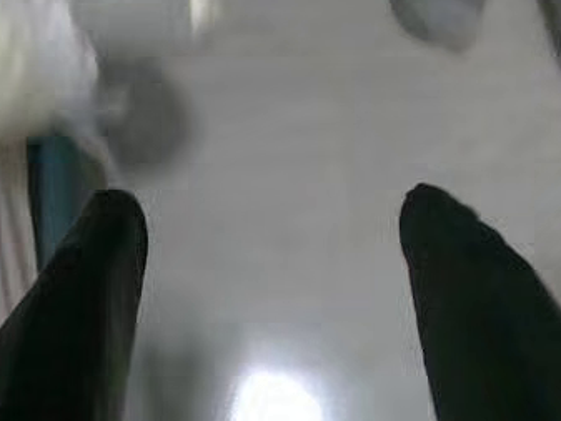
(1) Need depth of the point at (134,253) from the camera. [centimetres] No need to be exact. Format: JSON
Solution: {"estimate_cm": 9}
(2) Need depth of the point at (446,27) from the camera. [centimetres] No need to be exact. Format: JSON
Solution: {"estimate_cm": 80}
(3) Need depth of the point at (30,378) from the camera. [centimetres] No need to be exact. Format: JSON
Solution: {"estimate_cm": 7}
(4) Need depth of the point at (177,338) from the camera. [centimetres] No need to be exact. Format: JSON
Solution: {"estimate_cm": 72}
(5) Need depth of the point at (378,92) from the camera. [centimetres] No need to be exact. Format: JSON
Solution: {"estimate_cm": 81}
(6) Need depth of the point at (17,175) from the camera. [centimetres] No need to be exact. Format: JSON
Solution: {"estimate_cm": 40}
